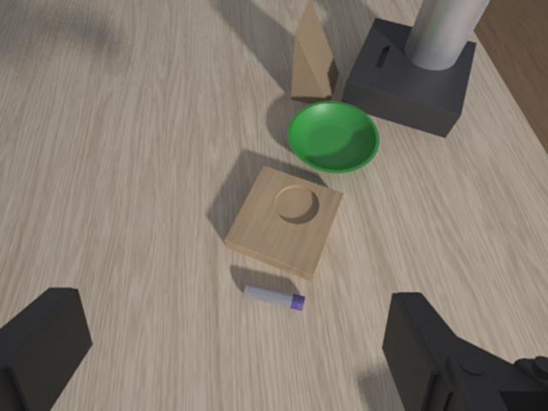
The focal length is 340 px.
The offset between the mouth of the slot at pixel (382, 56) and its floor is 0.5 centimetres.
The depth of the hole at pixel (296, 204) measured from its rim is 0.4 centimetres.
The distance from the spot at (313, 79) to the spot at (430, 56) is 10.8 centimetres.
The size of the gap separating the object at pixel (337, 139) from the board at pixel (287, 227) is 1.2 centimetres.
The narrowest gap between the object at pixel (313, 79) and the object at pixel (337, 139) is 1.0 centimetres.
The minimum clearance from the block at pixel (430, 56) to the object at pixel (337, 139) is 1.1 centimetres.
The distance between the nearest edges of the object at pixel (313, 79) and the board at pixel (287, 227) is 9.5 centimetres.
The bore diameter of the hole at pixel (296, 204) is 3.6 centimetres.
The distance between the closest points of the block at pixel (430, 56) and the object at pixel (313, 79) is 1.0 centimetres.
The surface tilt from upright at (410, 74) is 90 degrees.
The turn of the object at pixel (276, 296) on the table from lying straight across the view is 13 degrees.
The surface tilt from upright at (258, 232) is 90 degrees.
